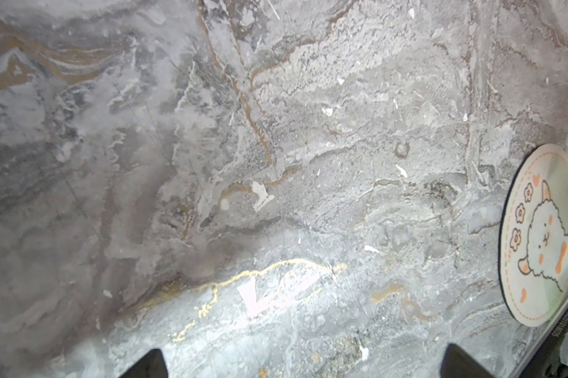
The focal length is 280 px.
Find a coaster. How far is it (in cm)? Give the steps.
Position in the image: (543, 219)
Edges: (519, 321), (562, 149)
Size in pixels = √((562 − 519)² + (321 − 149)²) = 177 px
True size ≈ 17.7 cm
Depth = focal length × true size / size in pixels = 280 × 17.7 / 177 = 28.0 cm
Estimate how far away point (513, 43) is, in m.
0.24
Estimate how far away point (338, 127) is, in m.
0.16
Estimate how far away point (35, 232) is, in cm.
10.2
